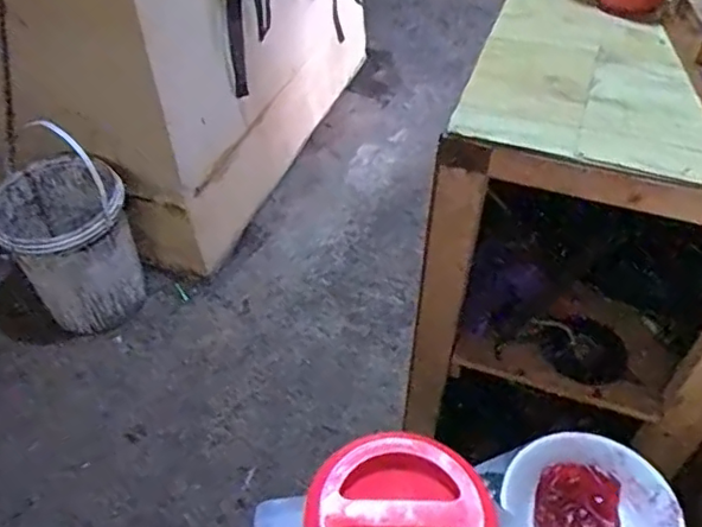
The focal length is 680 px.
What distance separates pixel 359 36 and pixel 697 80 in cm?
173.3

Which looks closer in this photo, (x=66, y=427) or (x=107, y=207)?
(x=107, y=207)

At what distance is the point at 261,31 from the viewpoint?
5.441ft

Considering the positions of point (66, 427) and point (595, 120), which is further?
point (66, 427)

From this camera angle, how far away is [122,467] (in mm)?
1572

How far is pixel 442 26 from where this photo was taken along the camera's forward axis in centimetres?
280.1

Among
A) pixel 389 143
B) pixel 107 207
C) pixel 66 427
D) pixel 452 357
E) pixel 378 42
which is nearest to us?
pixel 452 357

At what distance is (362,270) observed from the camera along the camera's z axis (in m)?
1.905

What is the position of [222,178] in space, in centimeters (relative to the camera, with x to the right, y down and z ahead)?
(-34.9, -23.0, 183.4)

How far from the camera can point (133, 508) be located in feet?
4.849

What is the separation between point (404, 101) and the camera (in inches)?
92.23

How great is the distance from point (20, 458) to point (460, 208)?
4.822 ft

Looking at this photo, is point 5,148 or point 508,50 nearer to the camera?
point 508,50

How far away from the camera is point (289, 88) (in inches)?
82.42

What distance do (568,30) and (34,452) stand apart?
158.2cm

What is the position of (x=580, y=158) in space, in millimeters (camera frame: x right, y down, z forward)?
(195, -90, 597)

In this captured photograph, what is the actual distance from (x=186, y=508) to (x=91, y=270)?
627mm

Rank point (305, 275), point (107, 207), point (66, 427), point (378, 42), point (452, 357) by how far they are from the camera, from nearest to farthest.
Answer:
point (452, 357) → point (107, 207) → point (66, 427) → point (305, 275) → point (378, 42)

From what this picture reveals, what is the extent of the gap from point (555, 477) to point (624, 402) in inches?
6.95

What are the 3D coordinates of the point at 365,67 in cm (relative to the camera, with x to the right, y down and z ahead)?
(5.5, -74.9, 261.7)

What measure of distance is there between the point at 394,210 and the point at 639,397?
1260mm

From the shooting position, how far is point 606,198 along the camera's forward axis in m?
0.610

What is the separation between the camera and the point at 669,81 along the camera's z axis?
661 millimetres
